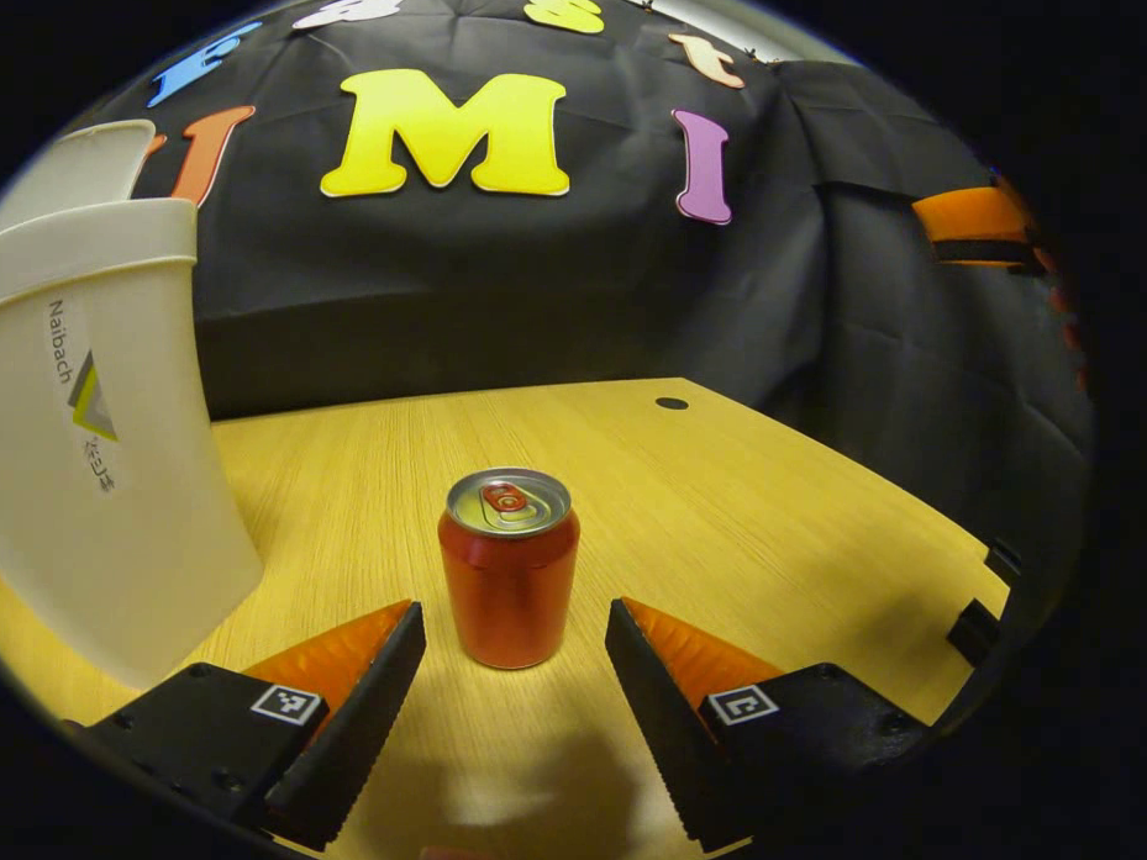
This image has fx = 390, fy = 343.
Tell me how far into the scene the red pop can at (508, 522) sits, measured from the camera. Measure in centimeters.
14.8 centimeters.
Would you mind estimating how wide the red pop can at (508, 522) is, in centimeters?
5.3 centimeters.
